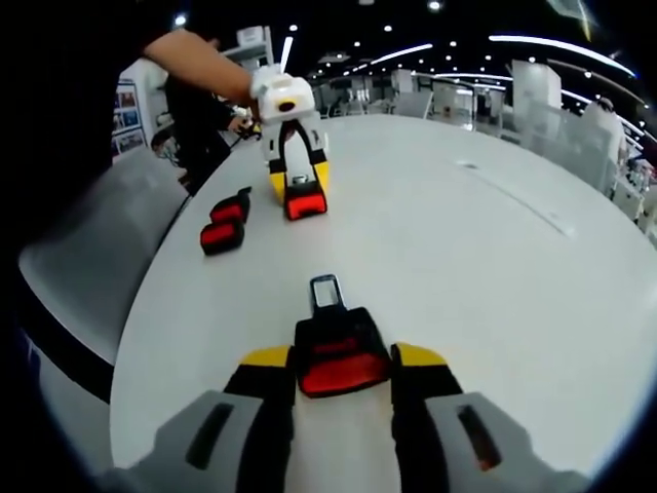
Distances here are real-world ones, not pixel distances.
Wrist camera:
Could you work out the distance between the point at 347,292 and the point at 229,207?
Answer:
0.190m.
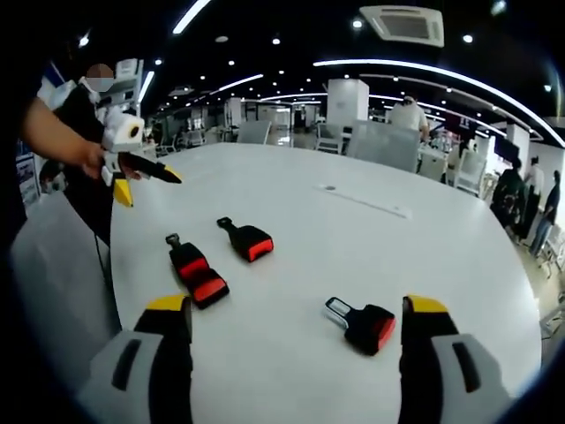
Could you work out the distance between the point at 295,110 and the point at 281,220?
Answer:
6.562m.
